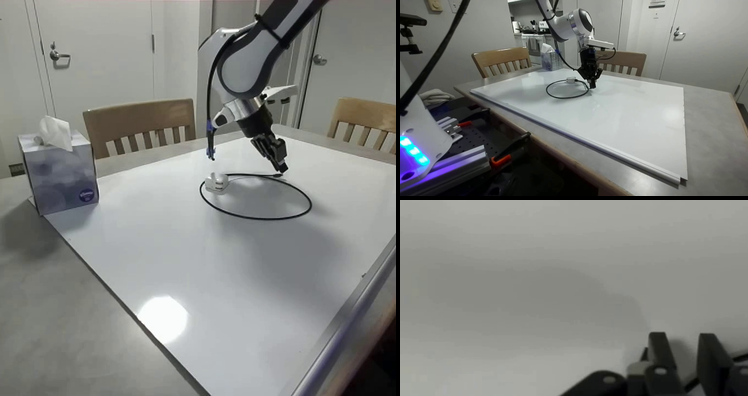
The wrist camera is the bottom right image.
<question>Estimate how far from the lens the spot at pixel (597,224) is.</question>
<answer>The z-distance from the camera to the spot at pixel (597,224) is 21.3 cm.</answer>
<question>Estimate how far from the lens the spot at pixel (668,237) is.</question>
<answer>The z-distance from the camera to the spot at pixel (668,237) is 21.4 cm.</answer>
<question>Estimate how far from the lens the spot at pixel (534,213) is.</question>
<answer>The z-distance from the camera to the spot at pixel (534,213) is 21.2 cm.</answer>
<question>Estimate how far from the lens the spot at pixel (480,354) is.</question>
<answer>The z-distance from the camera to the spot at pixel (480,354) is 18.5 cm.</answer>
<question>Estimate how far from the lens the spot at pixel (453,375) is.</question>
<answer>The z-distance from the camera to the spot at pixel (453,375) is 18.1 cm.</answer>
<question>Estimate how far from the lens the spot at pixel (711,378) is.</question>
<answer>The z-distance from the camera to the spot at pixel (711,378) is 14.6 cm.</answer>
